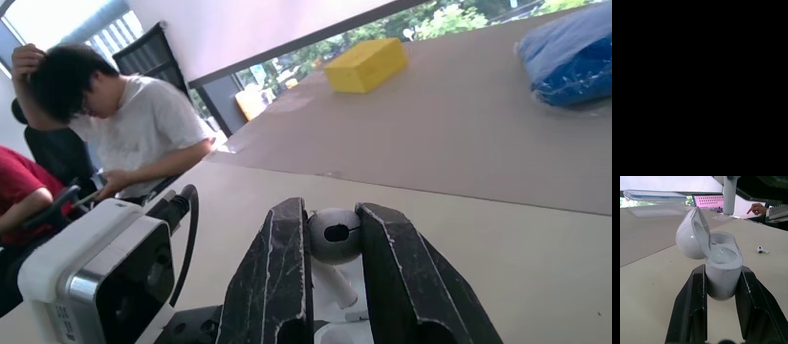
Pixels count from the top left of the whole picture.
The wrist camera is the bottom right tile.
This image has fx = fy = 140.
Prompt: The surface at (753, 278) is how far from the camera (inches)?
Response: 2.8 inches

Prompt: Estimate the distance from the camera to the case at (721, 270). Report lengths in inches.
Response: 2.6 inches

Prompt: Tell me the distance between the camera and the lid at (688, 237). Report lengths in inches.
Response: 2.4 inches

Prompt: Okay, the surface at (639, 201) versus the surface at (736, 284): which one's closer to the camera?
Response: The surface at (736, 284)

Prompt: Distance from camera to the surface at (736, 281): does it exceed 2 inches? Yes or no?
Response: Yes

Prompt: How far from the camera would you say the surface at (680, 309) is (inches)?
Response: 2.4 inches

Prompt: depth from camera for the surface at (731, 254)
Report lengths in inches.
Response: 3.0 inches

